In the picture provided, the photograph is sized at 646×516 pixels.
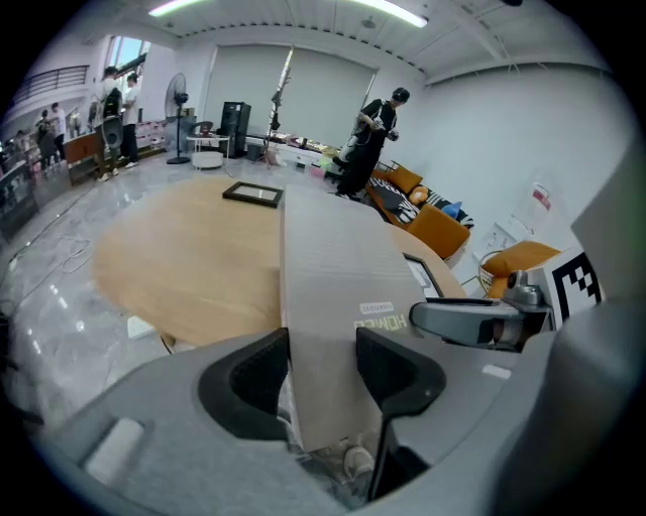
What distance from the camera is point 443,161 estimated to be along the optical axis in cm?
154.0

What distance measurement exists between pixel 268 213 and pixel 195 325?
28.0 centimetres

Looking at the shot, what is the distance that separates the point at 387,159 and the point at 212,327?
13.106 feet

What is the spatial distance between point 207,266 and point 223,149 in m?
3.173

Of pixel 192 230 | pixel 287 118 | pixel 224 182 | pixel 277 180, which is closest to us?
pixel 192 230

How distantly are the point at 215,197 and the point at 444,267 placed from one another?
75.3cm

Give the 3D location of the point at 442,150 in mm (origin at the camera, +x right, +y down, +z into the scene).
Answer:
(1747, -1504, 1546)

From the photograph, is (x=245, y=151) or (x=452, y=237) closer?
(x=452, y=237)

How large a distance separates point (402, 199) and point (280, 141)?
9.285ft

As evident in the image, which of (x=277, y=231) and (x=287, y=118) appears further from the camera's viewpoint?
(x=287, y=118)

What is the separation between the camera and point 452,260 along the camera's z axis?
127.8 centimetres

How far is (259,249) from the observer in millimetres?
251

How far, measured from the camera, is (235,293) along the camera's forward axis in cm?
17.9

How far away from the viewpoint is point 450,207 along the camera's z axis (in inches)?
48.04

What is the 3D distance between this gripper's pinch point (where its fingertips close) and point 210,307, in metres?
0.145

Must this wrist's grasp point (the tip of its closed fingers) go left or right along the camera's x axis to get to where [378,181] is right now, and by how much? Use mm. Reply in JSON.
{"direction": "right", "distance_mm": 893}

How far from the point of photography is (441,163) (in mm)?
1579

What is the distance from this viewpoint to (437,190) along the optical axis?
1644 mm

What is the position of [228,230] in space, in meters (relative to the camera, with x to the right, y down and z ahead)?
(-0.171, -0.048, 0.259)

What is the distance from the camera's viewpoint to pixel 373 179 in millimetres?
2208

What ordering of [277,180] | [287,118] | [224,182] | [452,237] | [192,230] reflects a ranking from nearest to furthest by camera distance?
[192,230]
[224,182]
[452,237]
[277,180]
[287,118]

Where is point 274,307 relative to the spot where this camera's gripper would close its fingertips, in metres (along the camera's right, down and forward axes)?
(-0.066, 0.013, 0.074)

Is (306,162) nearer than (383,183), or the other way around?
(383,183)

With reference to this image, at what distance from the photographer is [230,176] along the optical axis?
165.8cm

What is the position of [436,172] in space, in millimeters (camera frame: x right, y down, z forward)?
(1641, -1172, 1667)

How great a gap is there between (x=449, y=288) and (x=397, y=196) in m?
1.700
